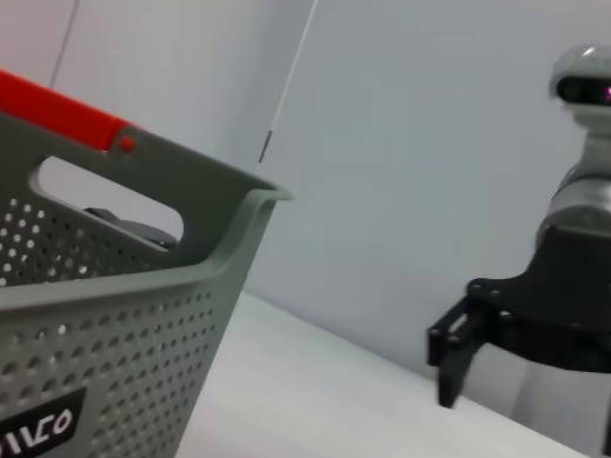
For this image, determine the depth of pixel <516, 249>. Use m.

roughly 0.793 m

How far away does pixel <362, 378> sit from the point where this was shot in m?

roughly 0.733 m

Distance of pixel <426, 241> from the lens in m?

roughly 0.823 m

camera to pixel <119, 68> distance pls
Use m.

roughly 0.594 m

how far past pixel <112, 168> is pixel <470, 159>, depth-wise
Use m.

roughly 0.372 m

